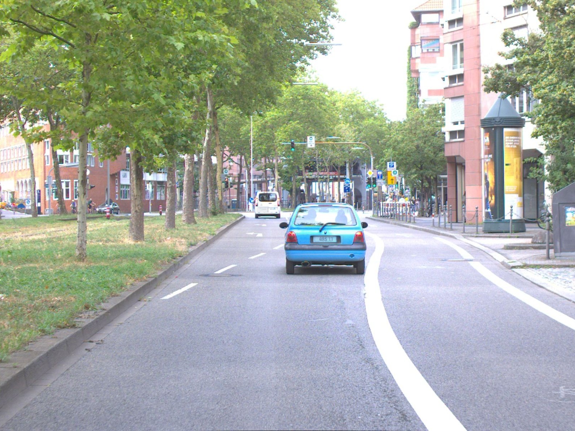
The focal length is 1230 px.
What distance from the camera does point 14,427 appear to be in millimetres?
8125

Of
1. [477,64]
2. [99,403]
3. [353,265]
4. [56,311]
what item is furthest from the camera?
[477,64]

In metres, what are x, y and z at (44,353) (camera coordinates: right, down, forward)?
(-2.12, 1.20, 10.77)

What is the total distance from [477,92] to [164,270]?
3953 cm

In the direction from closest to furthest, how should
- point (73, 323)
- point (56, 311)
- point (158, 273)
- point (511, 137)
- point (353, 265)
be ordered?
point (73, 323), point (56, 311), point (158, 273), point (353, 265), point (511, 137)

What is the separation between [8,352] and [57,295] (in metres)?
5.49

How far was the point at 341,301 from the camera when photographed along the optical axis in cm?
1789

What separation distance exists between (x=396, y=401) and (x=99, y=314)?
5.75m

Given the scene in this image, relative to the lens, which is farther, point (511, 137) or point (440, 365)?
point (511, 137)

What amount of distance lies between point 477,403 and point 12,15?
13.4 meters

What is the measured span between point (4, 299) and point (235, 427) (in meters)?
7.71

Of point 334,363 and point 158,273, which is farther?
point 158,273

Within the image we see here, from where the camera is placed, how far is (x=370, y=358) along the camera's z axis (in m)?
11.5

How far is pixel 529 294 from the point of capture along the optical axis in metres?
19.4

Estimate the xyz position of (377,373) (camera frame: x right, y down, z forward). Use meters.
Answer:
(0.78, 1.36, 10.67)

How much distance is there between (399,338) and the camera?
13.2 m

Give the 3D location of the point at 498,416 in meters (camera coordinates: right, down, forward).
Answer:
(1.46, 1.39, 8.54)

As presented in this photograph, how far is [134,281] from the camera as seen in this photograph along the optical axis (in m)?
18.3

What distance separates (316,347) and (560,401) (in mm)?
3649

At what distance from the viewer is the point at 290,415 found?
8.55 metres

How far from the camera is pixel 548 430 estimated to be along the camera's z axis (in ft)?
26.5

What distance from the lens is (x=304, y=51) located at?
67.2 m

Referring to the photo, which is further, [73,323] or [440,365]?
[73,323]
